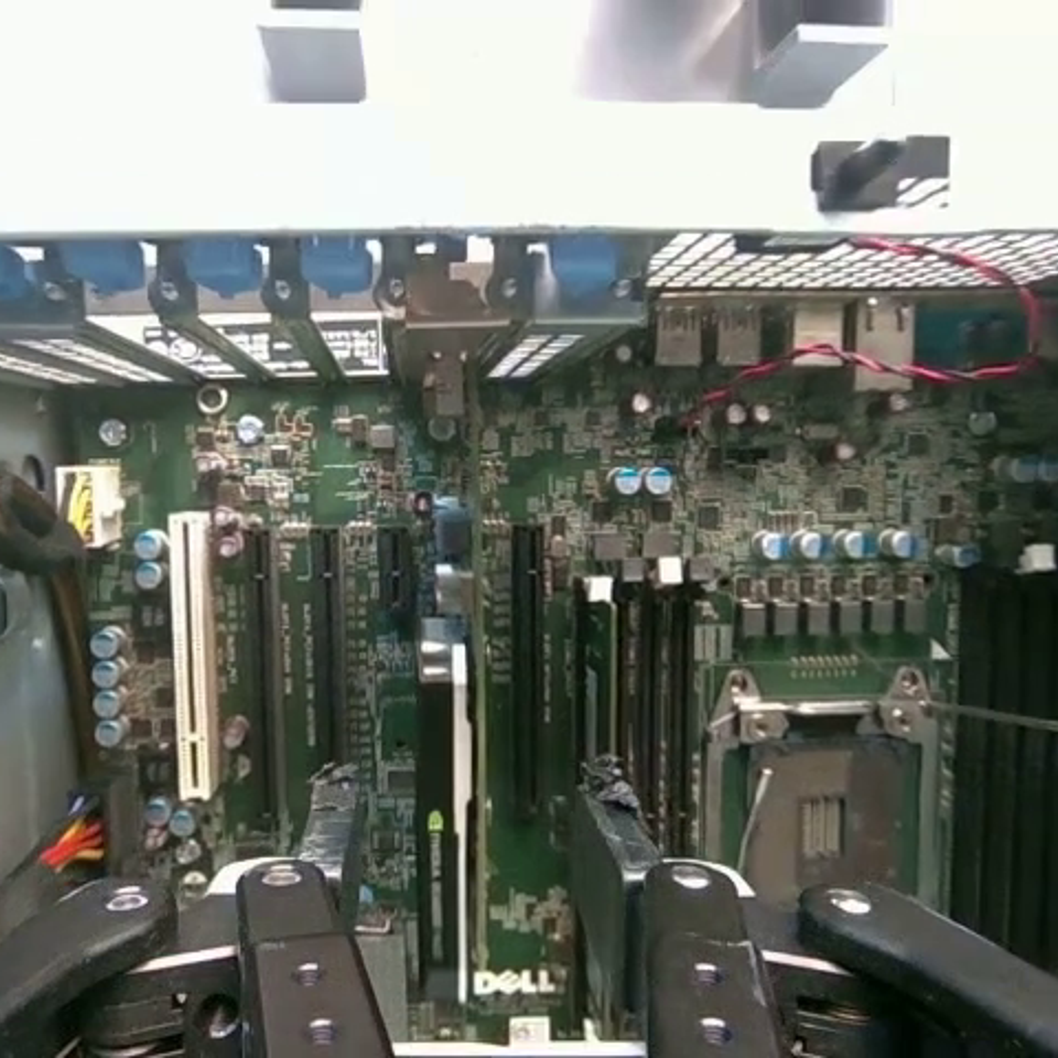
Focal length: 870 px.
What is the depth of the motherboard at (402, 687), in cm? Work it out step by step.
Physical span ≈ 27.2 cm
Edge pixels: (98, 714), (959, 639)
Span in the image = √((959 - 98)² + (714 - 639)²) = 864 px
Distance = focal length × physical span / span in the image = 870 × 27.2 / 864 = 27.4 cm
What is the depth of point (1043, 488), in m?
0.271
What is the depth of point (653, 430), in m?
0.268
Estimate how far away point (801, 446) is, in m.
0.270
